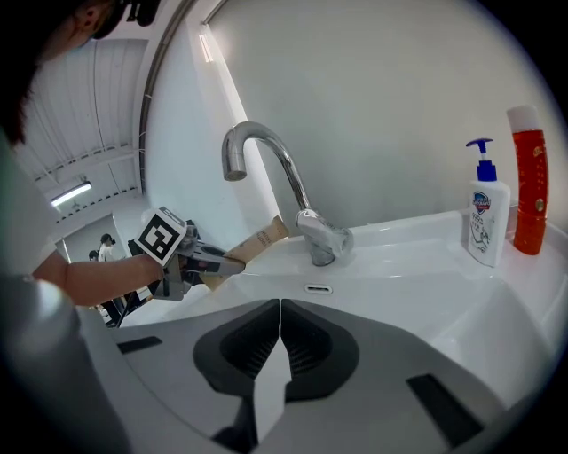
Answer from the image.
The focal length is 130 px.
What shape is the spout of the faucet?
A curved, upside-down hook
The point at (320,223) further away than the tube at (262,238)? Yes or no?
no
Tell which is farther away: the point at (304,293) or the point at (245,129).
point at (304,293)
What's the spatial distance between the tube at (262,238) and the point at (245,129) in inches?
7.4
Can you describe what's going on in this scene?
A gripper camera looks over a white sink with a chrome faucet, with a pump bottle and a red container standing on the right. On the left, a person's arm is at another gripper with a black-and-white marker, which is by a tan, flat item. Other people are visible in the background of a bright room.
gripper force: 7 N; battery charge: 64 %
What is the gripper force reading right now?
The gripper force reads 7 N.
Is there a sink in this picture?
Yes, there is.
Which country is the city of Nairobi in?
Kenya
